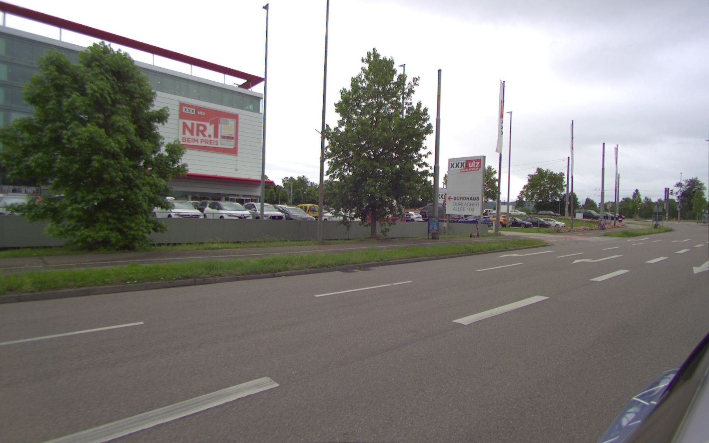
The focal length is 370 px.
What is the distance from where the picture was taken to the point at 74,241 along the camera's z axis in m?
11.2

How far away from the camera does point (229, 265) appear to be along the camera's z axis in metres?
9.64

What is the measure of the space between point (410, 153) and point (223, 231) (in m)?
11.5

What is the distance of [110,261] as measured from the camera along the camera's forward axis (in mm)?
10256

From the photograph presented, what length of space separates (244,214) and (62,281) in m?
15.2

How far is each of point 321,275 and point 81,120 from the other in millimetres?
8868

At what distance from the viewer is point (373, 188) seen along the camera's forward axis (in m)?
17.7

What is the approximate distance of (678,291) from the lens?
25.1 ft

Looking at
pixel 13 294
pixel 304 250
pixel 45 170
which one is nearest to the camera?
pixel 13 294

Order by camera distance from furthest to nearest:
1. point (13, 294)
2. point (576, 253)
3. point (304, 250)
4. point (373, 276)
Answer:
point (576, 253) > point (304, 250) > point (373, 276) > point (13, 294)

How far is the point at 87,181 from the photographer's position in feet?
41.7

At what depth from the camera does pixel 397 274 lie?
10281 millimetres

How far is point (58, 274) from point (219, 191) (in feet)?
227

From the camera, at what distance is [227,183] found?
244 ft

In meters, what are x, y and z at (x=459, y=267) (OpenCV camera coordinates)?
(3.52, 1.53, 11.73)

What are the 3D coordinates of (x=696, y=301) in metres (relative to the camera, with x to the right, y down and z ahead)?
(6.41, 1.49, 6.77)

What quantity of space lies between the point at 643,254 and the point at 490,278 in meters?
10.6

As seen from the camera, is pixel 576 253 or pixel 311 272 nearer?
pixel 311 272

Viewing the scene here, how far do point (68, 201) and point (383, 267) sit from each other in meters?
10.2

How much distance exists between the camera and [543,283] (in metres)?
8.57

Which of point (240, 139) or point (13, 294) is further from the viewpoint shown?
point (240, 139)

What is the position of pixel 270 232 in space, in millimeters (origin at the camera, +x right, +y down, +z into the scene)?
(-4891, 902, 22608)

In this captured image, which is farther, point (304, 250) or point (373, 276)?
point (304, 250)
